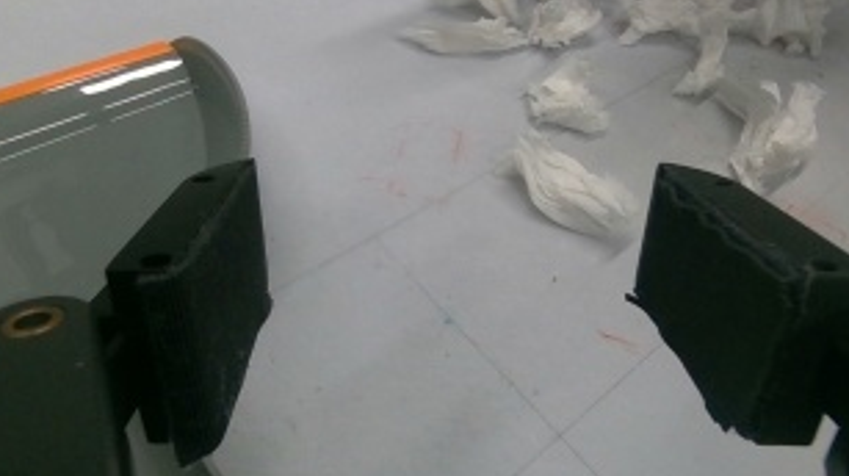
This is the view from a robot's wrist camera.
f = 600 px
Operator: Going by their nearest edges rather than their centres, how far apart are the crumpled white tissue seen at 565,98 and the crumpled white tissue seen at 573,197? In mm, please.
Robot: 26 millimeters
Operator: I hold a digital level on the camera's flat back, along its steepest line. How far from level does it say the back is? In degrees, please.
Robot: 39°
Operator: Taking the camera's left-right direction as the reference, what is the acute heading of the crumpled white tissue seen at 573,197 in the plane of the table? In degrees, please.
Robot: 33°
